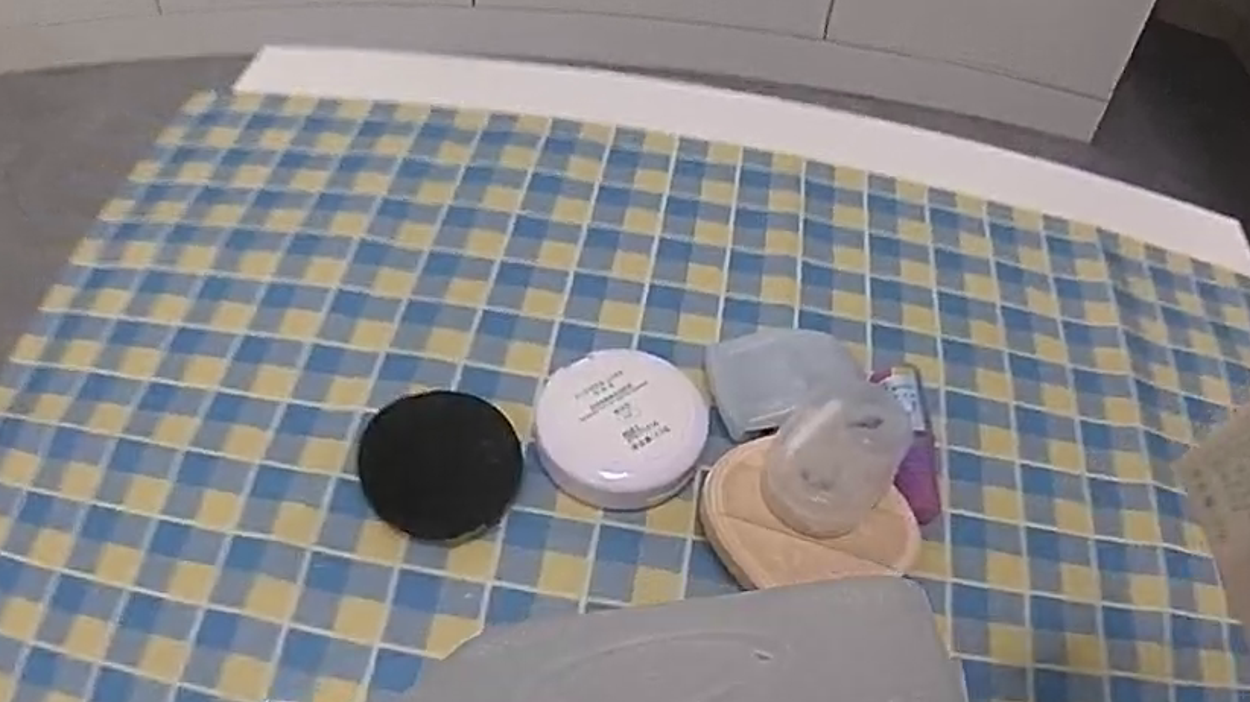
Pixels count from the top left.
**Question:** A card covers exactly one half of the image, left or right. Which half must it be if the purple tube is showing?
**Answer:** left

**Question:** If I put my fingers on the right side of the black round puff, from the camera's view, are they between the black round puff and the purple tube?
**Answer:** yes

